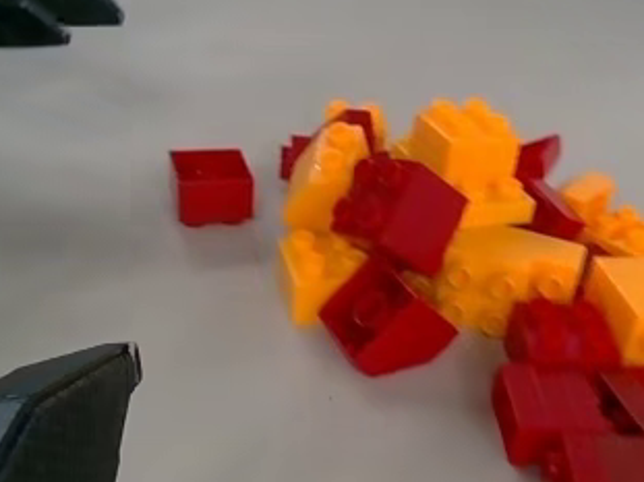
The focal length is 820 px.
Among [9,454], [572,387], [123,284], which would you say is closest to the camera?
[9,454]

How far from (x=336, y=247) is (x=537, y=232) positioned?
0.269ft

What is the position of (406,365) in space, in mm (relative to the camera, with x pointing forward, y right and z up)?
(274, 29, -42)

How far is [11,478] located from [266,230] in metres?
0.28

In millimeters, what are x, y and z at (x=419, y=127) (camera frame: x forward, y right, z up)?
(320, 38, 44)

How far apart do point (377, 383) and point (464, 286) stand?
0.155 feet

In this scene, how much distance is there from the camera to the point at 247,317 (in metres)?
0.30

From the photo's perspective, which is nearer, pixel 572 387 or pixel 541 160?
pixel 572 387

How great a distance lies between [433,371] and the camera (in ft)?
0.90

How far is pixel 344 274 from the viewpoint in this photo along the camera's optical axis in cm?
28.9

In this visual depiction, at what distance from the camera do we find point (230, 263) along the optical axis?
329mm

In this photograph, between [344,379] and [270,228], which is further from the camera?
[270,228]

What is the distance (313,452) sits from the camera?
24.0 cm

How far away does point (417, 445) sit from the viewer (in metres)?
0.24

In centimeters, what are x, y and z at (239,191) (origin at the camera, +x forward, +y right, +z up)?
(34.4, -3.3, 2.0)

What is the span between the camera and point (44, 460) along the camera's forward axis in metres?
0.07

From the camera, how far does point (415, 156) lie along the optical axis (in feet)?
1.06

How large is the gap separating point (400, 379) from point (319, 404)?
30 mm

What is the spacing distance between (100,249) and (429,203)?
5.37 inches

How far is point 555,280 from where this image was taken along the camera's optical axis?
28.1 cm

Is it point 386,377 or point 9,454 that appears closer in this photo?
point 9,454

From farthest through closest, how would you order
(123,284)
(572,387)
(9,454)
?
(123,284) → (572,387) → (9,454)

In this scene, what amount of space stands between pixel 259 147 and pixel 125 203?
86mm
